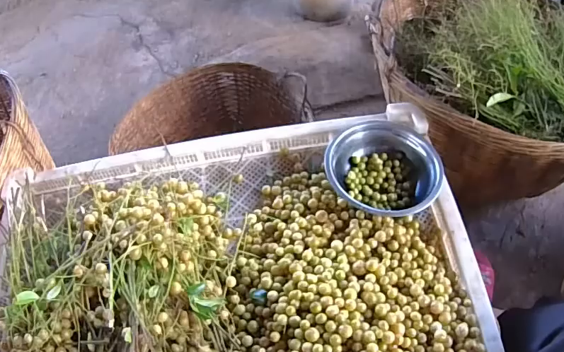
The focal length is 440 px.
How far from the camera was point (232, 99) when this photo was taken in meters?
1.218

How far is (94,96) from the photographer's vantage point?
144.9 cm

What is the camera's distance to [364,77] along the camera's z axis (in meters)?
1.290

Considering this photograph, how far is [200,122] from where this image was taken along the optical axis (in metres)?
1.228

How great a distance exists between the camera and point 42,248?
0.586 m

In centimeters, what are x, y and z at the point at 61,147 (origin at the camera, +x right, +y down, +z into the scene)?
(-71.5, -10.9, 129.3)

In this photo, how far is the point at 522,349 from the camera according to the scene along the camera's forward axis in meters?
0.521

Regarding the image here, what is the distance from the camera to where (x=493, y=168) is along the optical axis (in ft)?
2.461

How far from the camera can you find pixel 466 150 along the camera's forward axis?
74.9 centimetres

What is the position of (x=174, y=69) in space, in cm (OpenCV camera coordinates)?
(-37.4, -37.8, 147.2)

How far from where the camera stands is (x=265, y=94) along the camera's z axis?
114.5 centimetres
